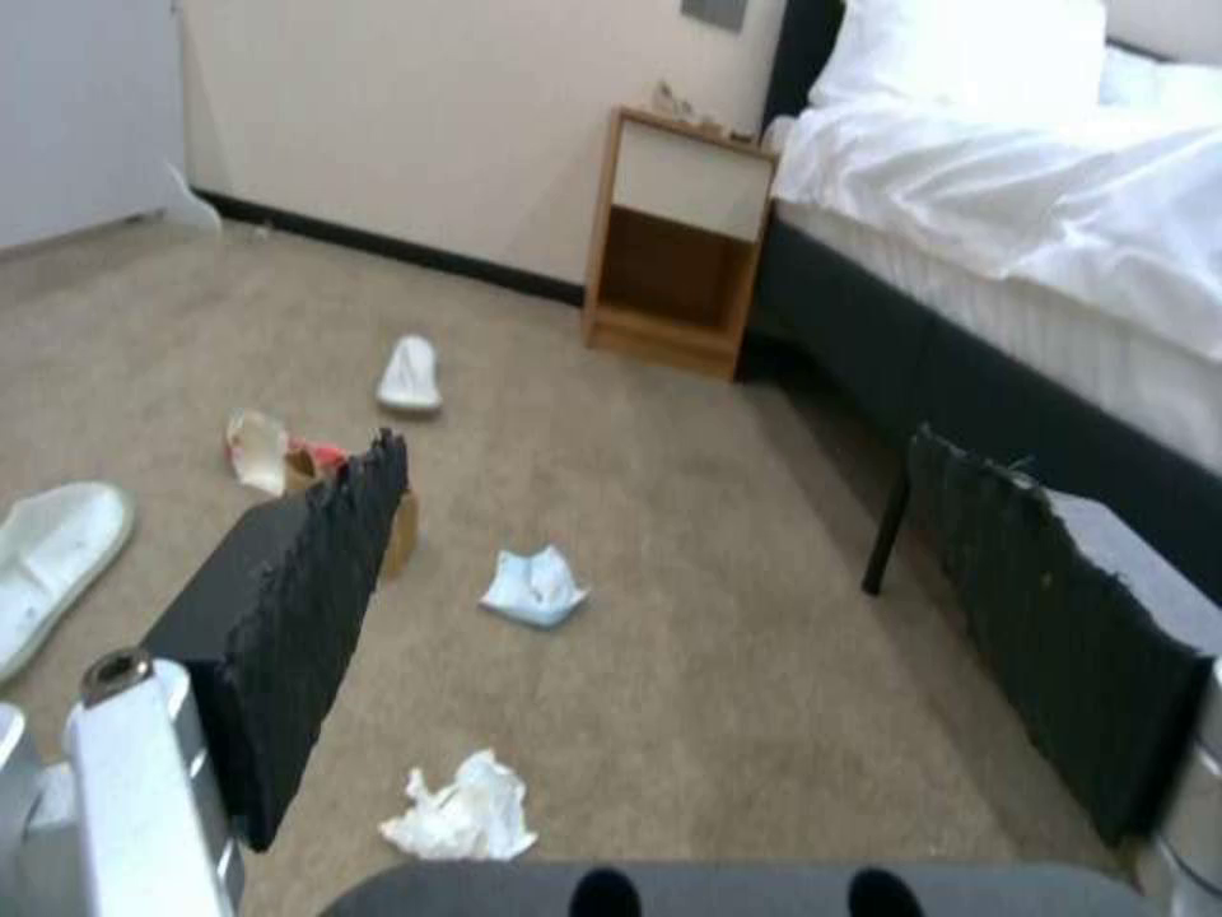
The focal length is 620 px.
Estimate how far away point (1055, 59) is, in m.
1.489
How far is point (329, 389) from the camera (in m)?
1.076
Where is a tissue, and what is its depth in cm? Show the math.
Pixel: (465, 808)
Opposite edges: (380, 829), (524, 798)
Apparent size = √((524 - 380)² + (829 - 798)²) = 147 px
Real size ≈ 11.8 cm
Depth = focal length · real size / apparent size = 620 · 11.8 / 147 = 49.8 cm
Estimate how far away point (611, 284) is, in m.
1.638
